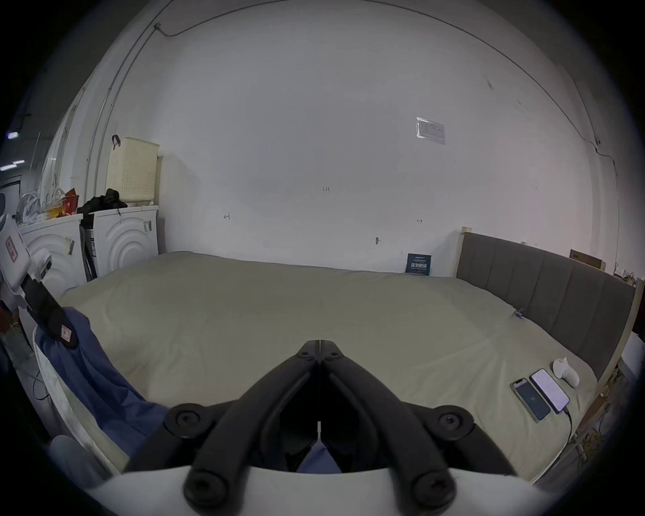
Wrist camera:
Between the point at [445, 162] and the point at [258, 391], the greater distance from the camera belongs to the point at [445, 162].
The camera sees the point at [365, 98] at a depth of 91.9 cm.
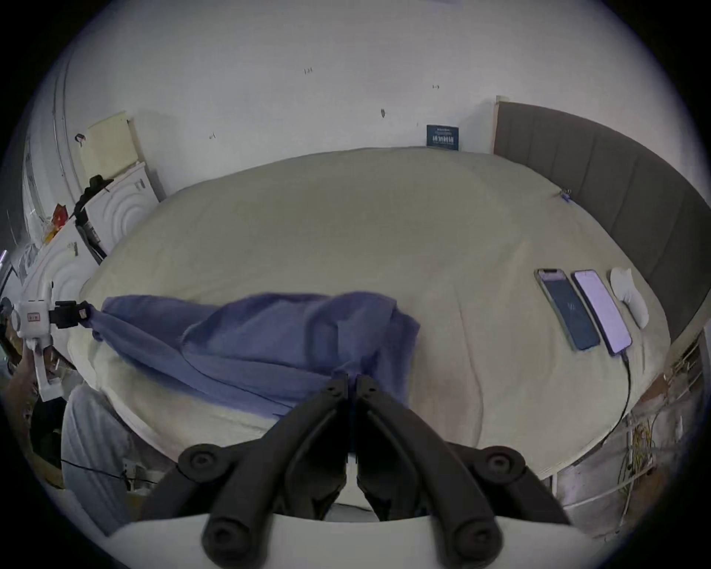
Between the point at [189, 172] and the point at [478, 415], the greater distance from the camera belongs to the point at [189, 172].
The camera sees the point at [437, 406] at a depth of 16.1 cm.
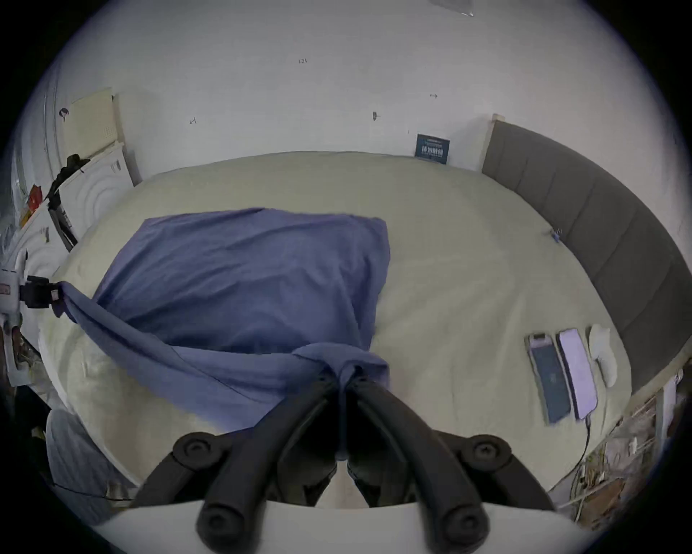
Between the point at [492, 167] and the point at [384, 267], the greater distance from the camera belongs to the point at [492, 167].
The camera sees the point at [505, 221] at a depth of 41.5 cm.
